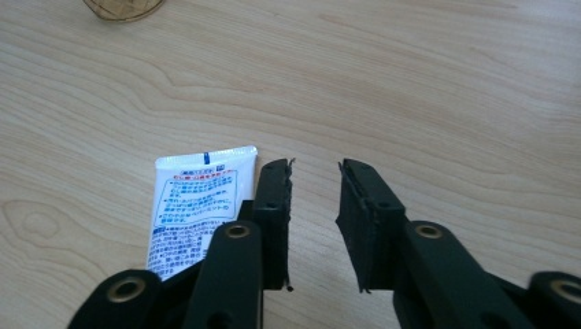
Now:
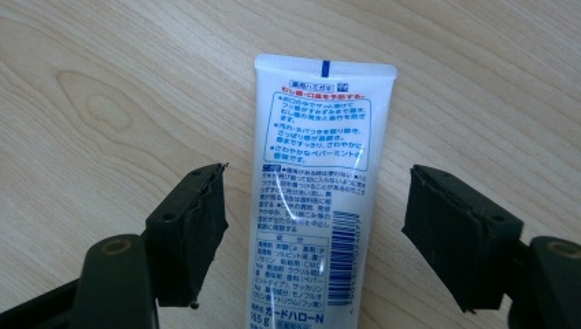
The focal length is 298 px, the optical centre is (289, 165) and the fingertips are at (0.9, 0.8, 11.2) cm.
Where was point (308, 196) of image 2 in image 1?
[185, 243]
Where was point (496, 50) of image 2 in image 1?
[329, 123]
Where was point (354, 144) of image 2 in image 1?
[222, 200]
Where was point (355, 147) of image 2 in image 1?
[223, 202]
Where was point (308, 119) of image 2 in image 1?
[193, 193]
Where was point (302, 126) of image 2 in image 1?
[186, 198]
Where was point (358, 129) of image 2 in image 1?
[226, 190]
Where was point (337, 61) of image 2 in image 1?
[214, 151]
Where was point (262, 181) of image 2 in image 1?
[151, 242]
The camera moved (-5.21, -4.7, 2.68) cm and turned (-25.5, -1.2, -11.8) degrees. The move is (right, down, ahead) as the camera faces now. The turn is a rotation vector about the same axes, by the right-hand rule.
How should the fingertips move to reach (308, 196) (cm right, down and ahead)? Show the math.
In image 1: (185, 243)
Lens distortion: small
Corrected for the turn = (185, 243) rotated by (25.5, 1.2, 11.8) degrees = (192, 87)
Shift in x = 192 − 308 = -116 px
Pixels from centre = 192 − 289 = -97 px
Depth = (focal length × move right − pixels from centre × move ahead) ÷ shift = (298 × (-5.21) − (-97) × 2.68) ÷ (-116) = (-1552.58 − (-259.96)) ÷ (-116) = -1292.62 ÷ (-116) = 11.1 cm
Right of the camera = (x − centre x) × depth ÷ focal length = (308 − 289) × 11.1 ÷ 298 = 0.7 cm
Down from the camera = (y − centre y) × depth ÷ focal length = (196 − 165) × 11.1 ÷ 298 = 1.2 cm
From the fingertips = (right, down, depth) − fingertips = (0.7, 1.2, 11.1) − (0.9, 0.8, 11.2) = (-0.2, 0.4, -0.1) cm
Between the fingers? yes
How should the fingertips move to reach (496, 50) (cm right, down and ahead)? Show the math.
In image 1: (329, 123)
Lens distortion: small
Corrected for the turn = (329, 123) rotated by (25.5, 1.2, 11.8) degrees = (368, -19)
Shift in x = 368 − 496 = -128 px
Pixels from centre = 368 − 289 = 79 px
Depth = (focal length × move right − pixels from centre × move ahead) ÷ shift = (298 × (-5.21) − 79 × 2.68) ÷ (-128) = (-1552.58 − 211.72) ÷ (-128) = -1764.3 ÷ (-128) = 13.8 cm
Right of the camera = (x − centre x) × depth ÷ focal length = (496 − 289) × 13.8 ÷ 298 = 9.6 cm
Down from the camera = (y − centre y) × depth ÷ focal length = (50 − 165) × 13.8 ÷ 298 = -5.3 cm
From the fingertips = (right, down, depth) − fingertips = (9.6, -5.3, 13.8) − (0.9, 0.8, 11.2) = (8.7, -6.1, 2.6) cm
Between the fingers? no
